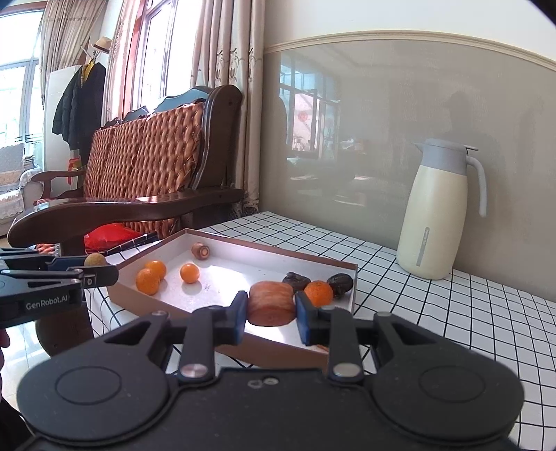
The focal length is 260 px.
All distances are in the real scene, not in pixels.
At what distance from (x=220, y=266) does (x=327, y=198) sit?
38.7 cm

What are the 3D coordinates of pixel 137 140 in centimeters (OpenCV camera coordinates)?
(-61.2, -43.4, 101.3)

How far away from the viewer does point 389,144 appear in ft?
1.834

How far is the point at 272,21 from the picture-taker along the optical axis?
663mm

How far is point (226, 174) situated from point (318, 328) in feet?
2.560

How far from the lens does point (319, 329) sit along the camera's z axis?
94 millimetres

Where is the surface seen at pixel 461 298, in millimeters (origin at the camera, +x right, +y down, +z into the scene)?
(352, 117, 377)

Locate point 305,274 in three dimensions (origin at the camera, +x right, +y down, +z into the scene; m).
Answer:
(0.056, 0.065, 0.428)

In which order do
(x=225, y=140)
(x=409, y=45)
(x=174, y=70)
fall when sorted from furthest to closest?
(x=174, y=70)
(x=225, y=140)
(x=409, y=45)

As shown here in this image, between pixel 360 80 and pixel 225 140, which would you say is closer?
pixel 360 80

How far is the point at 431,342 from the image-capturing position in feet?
0.214

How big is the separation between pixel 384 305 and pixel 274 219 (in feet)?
1.433

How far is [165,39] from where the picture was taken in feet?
3.995

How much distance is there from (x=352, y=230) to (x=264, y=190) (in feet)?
1.063

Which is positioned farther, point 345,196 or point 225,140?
point 225,140

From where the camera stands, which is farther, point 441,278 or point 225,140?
point 225,140

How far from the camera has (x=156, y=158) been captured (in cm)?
85.6

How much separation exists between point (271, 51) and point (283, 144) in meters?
0.333

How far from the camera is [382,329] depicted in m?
0.077

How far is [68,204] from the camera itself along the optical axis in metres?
0.405

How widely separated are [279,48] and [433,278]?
2.569ft

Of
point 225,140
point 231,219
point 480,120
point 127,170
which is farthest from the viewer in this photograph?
point 127,170

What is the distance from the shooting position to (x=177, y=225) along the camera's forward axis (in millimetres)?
745
